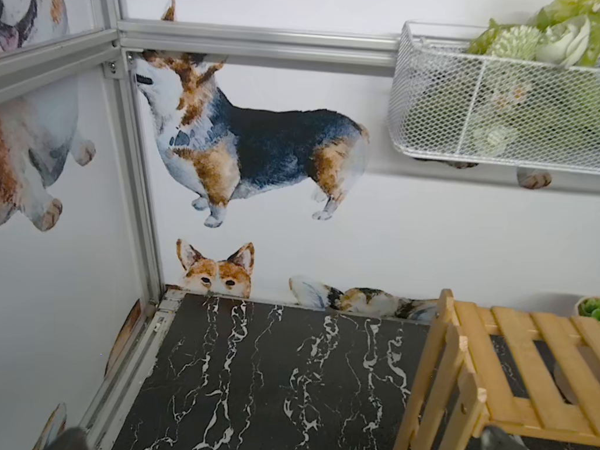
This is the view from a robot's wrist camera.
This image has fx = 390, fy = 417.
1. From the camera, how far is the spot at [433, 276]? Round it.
about 68 cm
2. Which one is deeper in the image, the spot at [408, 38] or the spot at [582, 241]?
the spot at [582, 241]
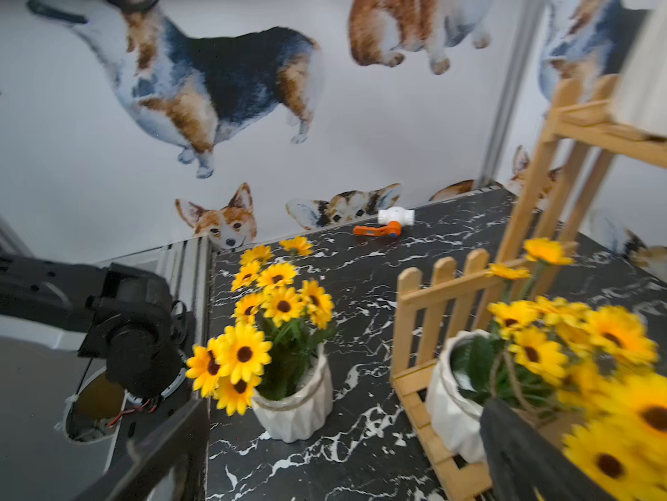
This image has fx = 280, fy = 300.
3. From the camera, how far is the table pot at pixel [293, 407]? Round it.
about 26 cm
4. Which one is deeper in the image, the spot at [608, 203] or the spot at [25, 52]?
the spot at [608, 203]
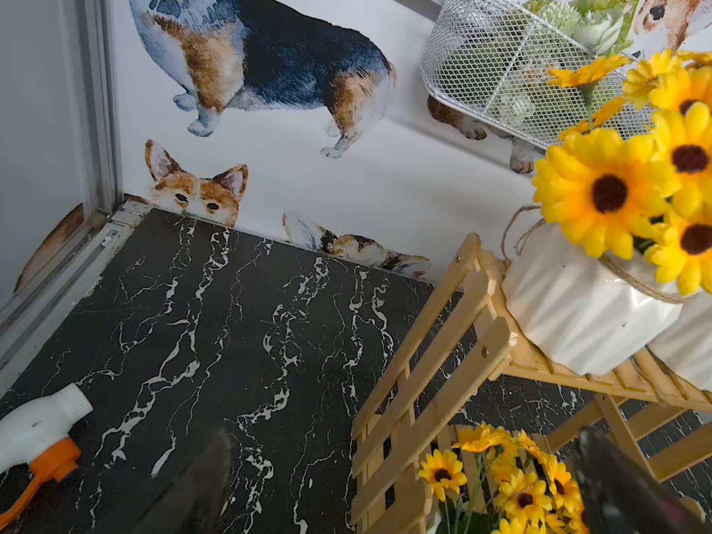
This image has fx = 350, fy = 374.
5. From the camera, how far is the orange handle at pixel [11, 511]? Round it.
about 31 cm
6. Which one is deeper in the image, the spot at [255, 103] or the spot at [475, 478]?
the spot at [255, 103]
